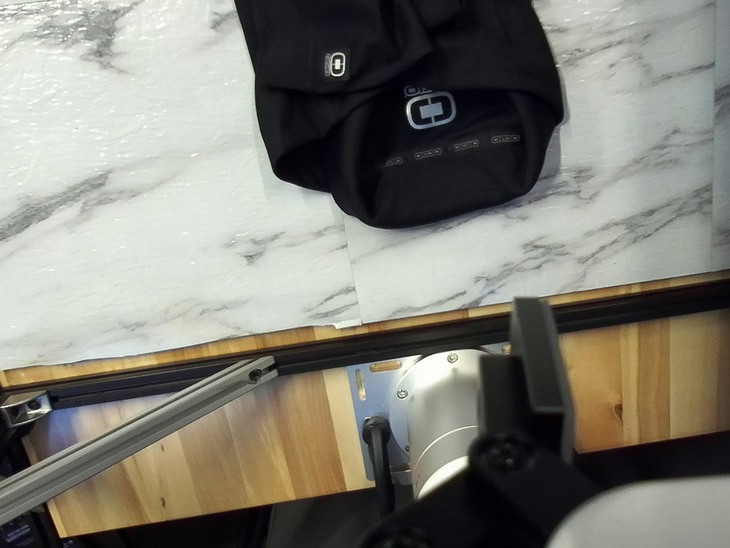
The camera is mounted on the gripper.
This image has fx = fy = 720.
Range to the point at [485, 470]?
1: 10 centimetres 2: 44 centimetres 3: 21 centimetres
1

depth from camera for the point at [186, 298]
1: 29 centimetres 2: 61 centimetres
2

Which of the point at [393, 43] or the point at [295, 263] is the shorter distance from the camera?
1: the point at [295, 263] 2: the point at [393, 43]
2

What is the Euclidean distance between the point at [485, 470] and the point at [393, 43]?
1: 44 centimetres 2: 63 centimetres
1

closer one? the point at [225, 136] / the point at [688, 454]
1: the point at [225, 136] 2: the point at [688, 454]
1

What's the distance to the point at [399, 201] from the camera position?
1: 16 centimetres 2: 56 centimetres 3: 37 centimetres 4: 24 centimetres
2

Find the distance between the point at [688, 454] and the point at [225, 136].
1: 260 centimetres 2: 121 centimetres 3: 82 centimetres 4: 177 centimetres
3

